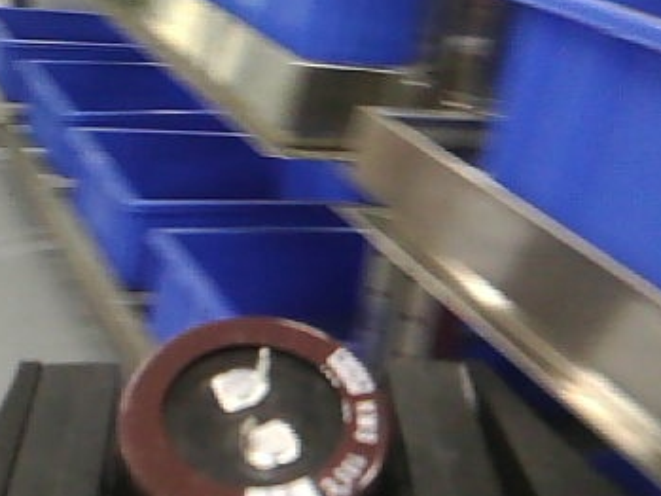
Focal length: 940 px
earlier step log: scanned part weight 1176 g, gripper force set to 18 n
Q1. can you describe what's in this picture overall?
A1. a round part with a dark top, a reddish-brown rim and white printing is held between dark gripper jaws in the foreground. behind it, blue bins sit in a row along metal racking. the background is a bit blurry.

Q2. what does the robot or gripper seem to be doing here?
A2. it seems to be holding a round component near some storage bins, maybe to pick it or put it away.

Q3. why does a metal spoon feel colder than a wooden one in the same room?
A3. metal conducts heat away from your hand faster than wood does, so it feels colder even at the same temperature.

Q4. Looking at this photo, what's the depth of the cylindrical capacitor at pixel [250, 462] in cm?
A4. 10.1

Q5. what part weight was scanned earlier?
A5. 1176 g

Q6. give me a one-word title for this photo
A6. sorting

